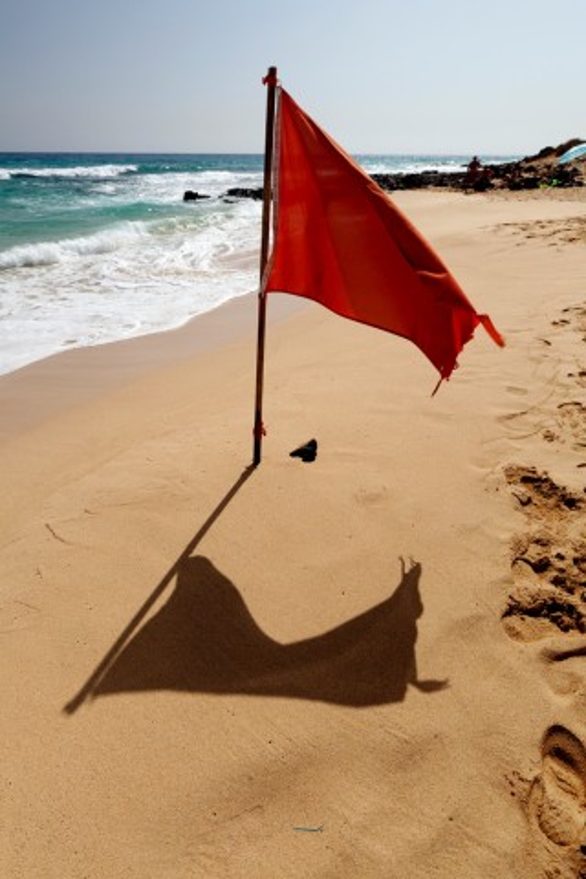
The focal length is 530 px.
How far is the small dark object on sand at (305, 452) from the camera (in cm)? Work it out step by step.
Edges: (290, 457), (317, 440)
Physical size ≈ 21.6 cm
Apparent size = √((317 − 290)² + (457 − 440)²) = 32 px
Depth = focal length × physical size ÷ apparent size = 530 × 21.6 ÷ 32 = 357.8 cm
